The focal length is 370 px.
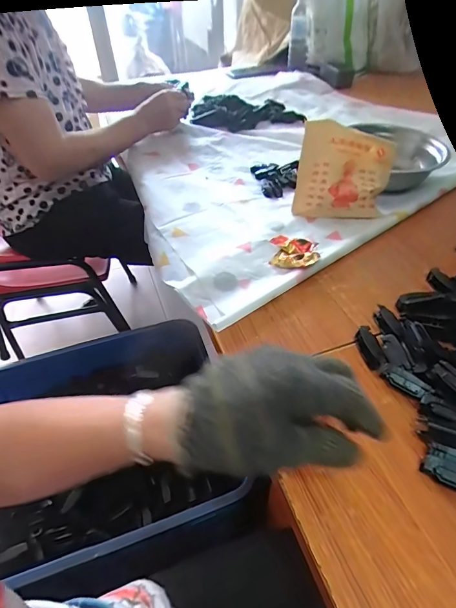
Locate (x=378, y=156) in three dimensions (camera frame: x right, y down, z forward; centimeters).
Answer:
(23.1, -22.6, 56.6)

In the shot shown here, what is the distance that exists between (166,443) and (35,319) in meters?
0.858

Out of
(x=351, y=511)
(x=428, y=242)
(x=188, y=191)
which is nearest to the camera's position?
(x=351, y=511)

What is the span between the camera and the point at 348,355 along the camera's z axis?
0.407 meters

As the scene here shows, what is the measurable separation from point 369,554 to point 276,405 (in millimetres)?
149

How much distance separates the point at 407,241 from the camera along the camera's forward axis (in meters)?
0.545

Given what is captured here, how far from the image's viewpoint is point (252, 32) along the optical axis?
1.458 meters

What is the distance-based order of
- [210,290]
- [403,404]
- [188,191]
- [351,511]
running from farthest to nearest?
[188,191] > [210,290] > [403,404] > [351,511]

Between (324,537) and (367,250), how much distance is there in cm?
38.4

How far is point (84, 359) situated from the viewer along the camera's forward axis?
0.840m

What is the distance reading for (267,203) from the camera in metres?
0.638

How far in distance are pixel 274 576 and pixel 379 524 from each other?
16.2cm

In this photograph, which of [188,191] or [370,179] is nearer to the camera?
[370,179]

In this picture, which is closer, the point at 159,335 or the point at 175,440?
the point at 175,440

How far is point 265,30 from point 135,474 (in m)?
1.485

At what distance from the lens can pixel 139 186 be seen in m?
0.713

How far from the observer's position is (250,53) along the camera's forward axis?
60.98 inches

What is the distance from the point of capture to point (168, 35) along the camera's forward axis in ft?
6.546

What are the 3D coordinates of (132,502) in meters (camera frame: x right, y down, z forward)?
(-0.169, 0.353, 0.656)

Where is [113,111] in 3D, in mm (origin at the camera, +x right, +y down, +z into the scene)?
(-289, -486, 931)

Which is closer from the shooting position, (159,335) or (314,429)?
(314,429)

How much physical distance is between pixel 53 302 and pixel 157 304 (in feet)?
1.165

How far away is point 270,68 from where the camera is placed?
1239mm
